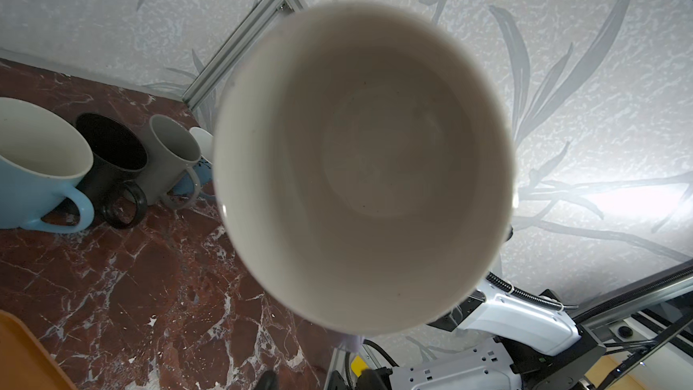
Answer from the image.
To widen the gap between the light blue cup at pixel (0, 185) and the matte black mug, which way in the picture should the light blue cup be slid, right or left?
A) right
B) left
B
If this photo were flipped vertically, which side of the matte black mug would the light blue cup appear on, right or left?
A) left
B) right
A
